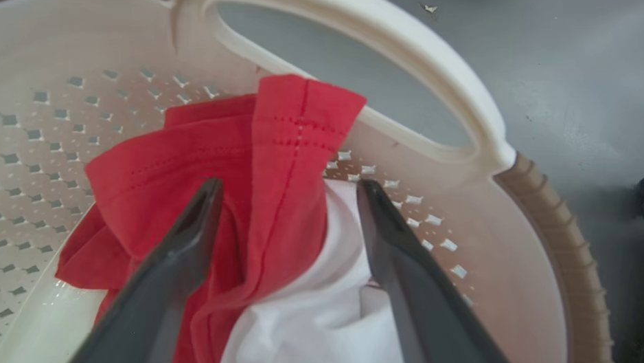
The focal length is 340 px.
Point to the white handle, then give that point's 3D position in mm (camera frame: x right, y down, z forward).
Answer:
[364, 17], at (12, -47, 95)

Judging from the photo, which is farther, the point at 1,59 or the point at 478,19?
the point at 478,19

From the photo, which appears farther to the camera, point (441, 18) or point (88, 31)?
point (441, 18)

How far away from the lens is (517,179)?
0.411 ft

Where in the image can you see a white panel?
[320, 338]

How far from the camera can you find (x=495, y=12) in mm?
372

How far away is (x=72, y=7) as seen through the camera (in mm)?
92

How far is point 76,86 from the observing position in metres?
0.116

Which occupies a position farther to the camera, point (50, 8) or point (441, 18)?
point (441, 18)

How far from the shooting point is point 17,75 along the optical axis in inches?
3.80

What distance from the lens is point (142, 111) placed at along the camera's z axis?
143 millimetres

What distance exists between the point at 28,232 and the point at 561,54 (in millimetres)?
519

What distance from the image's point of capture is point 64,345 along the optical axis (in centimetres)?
18.0

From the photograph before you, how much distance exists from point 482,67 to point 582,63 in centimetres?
15.4

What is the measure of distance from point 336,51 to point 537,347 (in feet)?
0.839

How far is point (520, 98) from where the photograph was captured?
14.49 inches

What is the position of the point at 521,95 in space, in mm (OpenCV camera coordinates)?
(212, -92, 370)

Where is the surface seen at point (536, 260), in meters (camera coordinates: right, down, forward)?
(0.080, 0.030, 0.130)

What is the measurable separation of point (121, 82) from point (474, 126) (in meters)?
0.134
